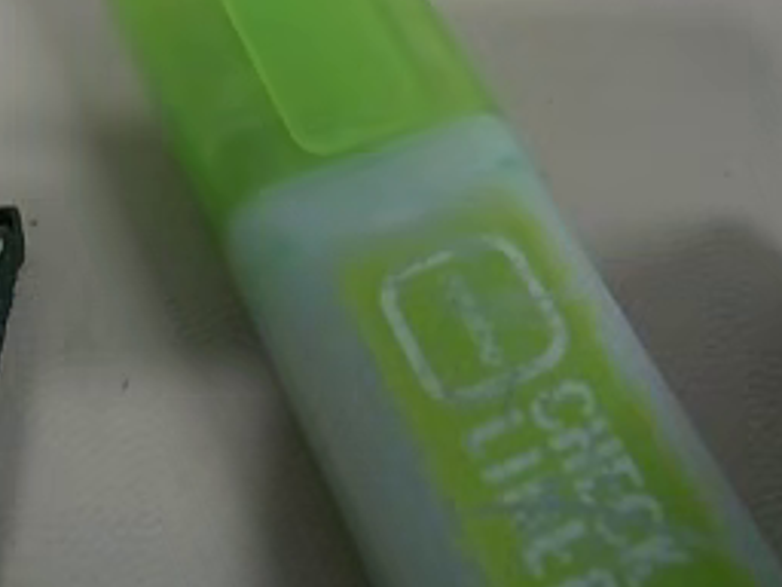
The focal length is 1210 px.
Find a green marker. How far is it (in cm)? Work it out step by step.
Pixel: (465, 493)
Opposite edges: (345, 517), (634, 340)
Size in the image = sqrt((634 - 345)**2 + (517 - 340)**2) = 339 px
True size ~ 2.3 cm
Distance = focal length * true size / size in the image = 1210 * 2.3 / 339 = 8.2 cm
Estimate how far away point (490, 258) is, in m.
0.09
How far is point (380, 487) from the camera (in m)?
0.08
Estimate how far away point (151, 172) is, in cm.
10.8
